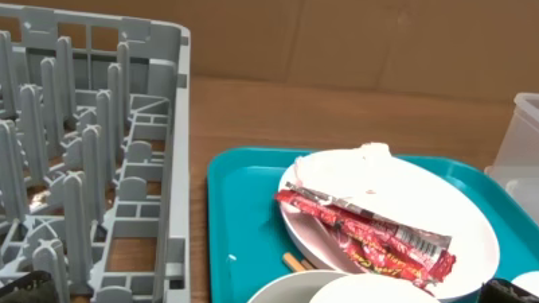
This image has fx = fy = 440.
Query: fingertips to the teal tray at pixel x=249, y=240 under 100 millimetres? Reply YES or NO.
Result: NO
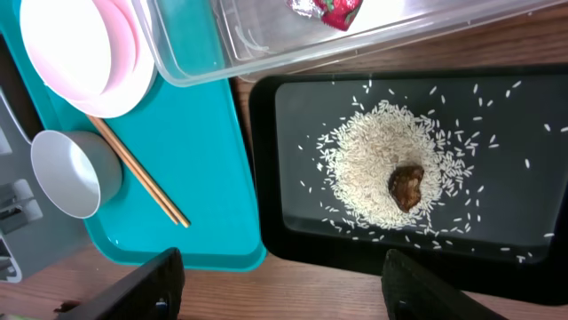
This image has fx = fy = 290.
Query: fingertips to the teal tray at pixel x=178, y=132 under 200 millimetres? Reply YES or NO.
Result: NO
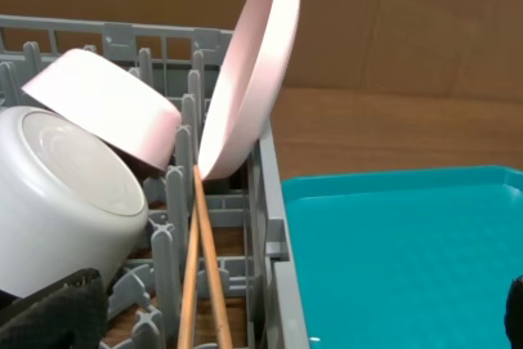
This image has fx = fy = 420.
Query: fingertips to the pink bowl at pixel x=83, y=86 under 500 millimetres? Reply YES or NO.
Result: YES
